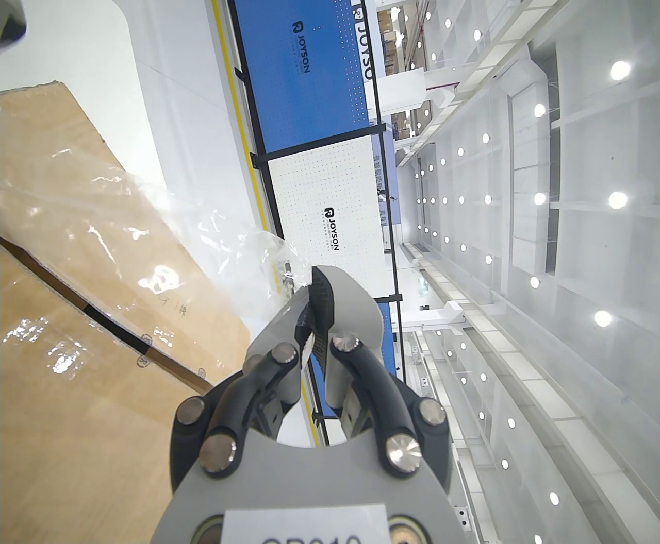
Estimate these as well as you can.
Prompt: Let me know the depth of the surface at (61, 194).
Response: About 5.8 inches

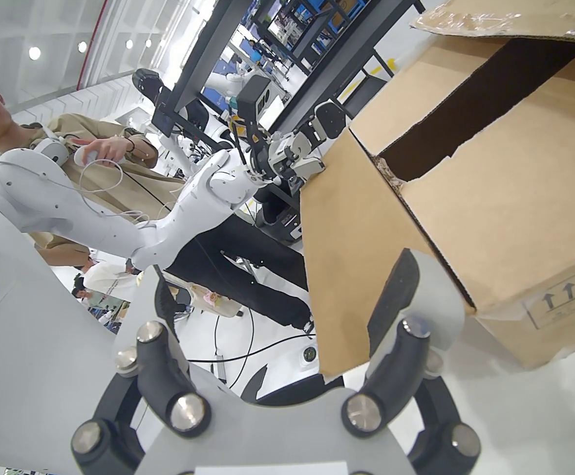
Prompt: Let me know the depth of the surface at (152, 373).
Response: About 2.5 inches

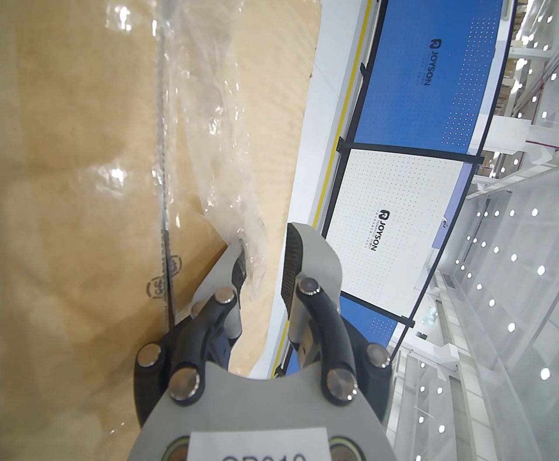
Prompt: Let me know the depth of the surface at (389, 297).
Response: About 80.6 inches

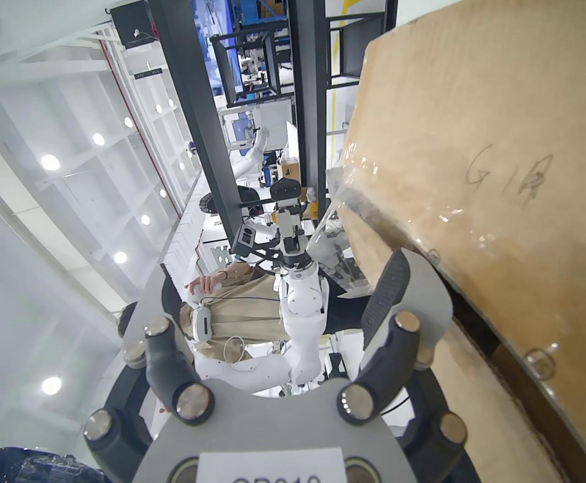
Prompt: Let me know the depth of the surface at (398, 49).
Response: About 5.2 inches

